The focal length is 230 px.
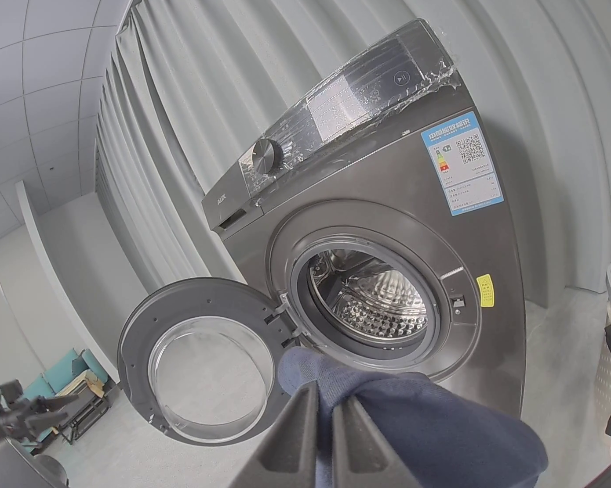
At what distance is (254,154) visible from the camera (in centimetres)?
38.2

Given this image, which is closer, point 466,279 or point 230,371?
point 466,279

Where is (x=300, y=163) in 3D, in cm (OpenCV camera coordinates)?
(-0.9, -12.2, 34.2)

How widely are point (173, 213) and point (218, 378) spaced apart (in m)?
1.229

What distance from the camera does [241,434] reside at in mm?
411

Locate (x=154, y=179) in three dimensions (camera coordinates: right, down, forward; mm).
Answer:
(-1013, -446, 1369)

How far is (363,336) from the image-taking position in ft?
1.784

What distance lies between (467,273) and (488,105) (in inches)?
24.17

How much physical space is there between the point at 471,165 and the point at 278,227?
34.1 cm

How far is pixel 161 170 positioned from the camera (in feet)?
4.314

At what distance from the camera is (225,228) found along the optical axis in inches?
21.76

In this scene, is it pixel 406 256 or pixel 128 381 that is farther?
pixel 128 381

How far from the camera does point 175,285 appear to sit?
0.459 metres

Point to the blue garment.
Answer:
(433,437)

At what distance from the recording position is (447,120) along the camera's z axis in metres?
0.215

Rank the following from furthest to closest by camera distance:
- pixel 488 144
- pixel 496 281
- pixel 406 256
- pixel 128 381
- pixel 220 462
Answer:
pixel 220 462, pixel 128 381, pixel 406 256, pixel 496 281, pixel 488 144

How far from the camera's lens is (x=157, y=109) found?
1.227 meters

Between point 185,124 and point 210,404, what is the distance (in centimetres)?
140.2
